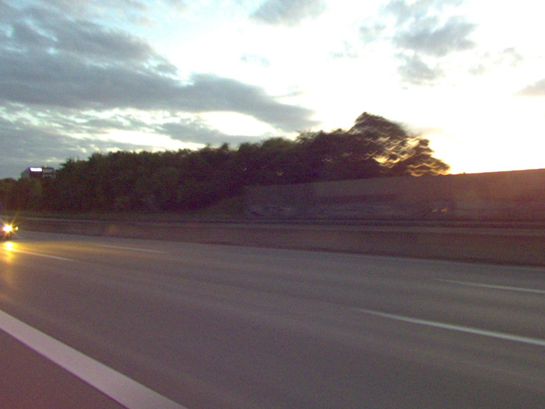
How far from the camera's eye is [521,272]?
10.2 meters

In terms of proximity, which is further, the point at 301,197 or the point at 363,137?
the point at 363,137

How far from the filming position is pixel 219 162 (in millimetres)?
71150

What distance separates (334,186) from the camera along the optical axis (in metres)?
42.4

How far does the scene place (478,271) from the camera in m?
10.5

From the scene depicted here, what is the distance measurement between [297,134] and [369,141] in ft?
36.7

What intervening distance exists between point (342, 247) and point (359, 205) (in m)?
25.7

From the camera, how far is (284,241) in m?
17.6

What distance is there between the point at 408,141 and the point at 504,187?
66.7ft

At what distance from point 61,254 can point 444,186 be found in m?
29.7

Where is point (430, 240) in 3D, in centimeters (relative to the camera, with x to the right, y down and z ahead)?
(532, 117, 1336)

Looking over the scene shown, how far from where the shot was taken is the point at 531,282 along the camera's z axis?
8624 mm

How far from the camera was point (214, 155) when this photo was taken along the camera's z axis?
73737 mm

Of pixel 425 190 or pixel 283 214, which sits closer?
pixel 425 190

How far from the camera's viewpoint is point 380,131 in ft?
179

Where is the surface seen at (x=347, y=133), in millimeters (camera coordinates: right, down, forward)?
(10382, -9596, 55276)

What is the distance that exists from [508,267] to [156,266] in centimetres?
1028

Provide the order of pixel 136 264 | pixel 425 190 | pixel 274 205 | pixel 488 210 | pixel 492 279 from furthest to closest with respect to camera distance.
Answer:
pixel 274 205
pixel 425 190
pixel 488 210
pixel 136 264
pixel 492 279

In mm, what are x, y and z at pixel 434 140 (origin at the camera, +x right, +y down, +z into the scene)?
(19445, -7495, 47810)

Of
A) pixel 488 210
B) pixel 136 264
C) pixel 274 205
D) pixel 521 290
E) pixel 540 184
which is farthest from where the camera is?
pixel 274 205

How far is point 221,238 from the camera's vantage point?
20585 millimetres

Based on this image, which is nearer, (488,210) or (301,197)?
(488,210)

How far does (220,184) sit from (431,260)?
180 feet
